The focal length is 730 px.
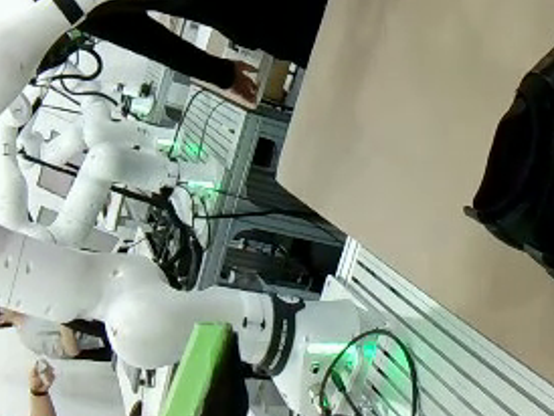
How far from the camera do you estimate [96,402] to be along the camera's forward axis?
155.42 inches

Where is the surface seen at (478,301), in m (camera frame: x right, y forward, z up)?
(0.185, 0.662, -0.090)

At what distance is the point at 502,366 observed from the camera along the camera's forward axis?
0.81 meters

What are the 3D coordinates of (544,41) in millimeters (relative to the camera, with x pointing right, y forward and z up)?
(250, 643, 157)

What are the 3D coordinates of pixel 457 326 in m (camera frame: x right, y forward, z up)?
(0.228, 0.912, -0.154)

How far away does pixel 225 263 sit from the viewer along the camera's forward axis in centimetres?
257.3

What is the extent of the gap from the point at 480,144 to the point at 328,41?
535mm

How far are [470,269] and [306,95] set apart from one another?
0.61 meters

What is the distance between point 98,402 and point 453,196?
3.60 m

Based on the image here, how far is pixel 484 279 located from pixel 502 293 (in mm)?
33

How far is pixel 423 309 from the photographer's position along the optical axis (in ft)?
3.28

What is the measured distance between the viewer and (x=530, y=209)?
1.624ft

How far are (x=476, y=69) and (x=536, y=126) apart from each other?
26.9cm

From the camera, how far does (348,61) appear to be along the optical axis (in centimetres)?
108.5

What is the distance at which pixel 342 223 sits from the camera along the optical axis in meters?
0.98

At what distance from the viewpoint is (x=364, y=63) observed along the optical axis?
1029 millimetres

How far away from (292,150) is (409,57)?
36.7cm

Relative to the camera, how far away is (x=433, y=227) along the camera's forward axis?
759 mm
